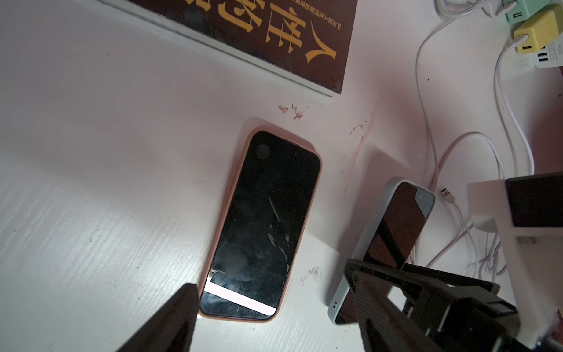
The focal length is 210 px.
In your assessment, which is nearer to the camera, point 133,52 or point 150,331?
point 150,331

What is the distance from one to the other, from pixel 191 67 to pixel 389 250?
0.775 ft

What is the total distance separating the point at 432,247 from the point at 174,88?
35.7cm

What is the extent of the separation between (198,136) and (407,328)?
16.0cm

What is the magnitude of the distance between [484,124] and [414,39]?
188mm

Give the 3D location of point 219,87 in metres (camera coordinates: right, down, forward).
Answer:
(-0.050, -0.067, 0.164)

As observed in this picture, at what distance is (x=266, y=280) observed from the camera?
0.187 meters

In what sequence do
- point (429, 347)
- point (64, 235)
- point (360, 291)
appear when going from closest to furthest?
point (429, 347)
point (360, 291)
point (64, 235)

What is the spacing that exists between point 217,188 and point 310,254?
113 mm

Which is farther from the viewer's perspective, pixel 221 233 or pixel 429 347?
pixel 221 233

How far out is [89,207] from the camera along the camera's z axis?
0.446ft

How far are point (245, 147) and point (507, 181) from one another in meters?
0.188

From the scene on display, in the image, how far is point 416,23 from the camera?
248mm

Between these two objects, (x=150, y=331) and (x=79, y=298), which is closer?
(x=150, y=331)

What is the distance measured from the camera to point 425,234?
284mm

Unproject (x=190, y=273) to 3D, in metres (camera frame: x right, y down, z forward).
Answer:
(-0.075, 0.074, 0.166)

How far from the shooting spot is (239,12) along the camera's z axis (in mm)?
152

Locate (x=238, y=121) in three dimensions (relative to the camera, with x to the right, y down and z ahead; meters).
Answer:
(-0.036, -0.043, 0.172)

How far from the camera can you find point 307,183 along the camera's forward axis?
19.3 centimetres

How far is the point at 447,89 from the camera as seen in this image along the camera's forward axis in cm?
28.1

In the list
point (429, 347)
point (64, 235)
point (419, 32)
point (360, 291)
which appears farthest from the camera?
point (419, 32)

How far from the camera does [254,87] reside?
17.5cm

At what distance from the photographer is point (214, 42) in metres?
0.151
